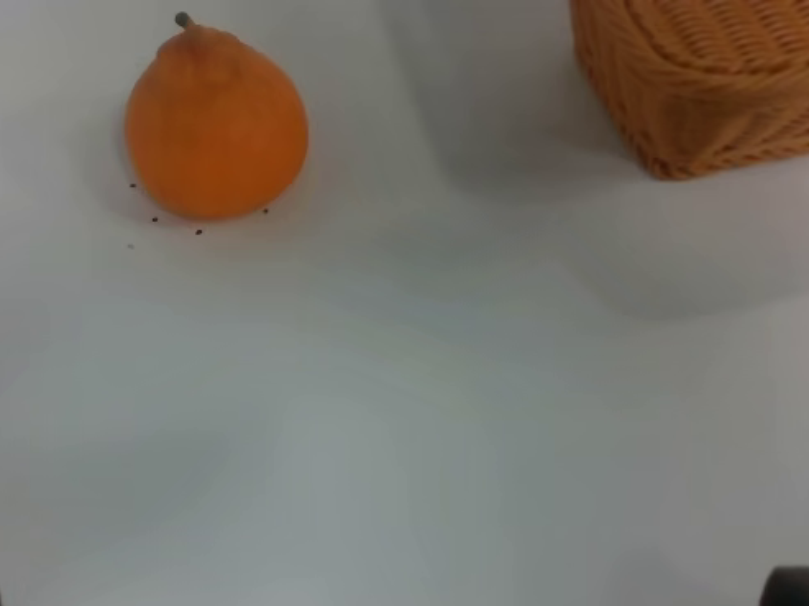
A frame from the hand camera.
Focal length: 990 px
the orange distance to camera ... 0.424 m.
width (the orange) ... 0.080 m.
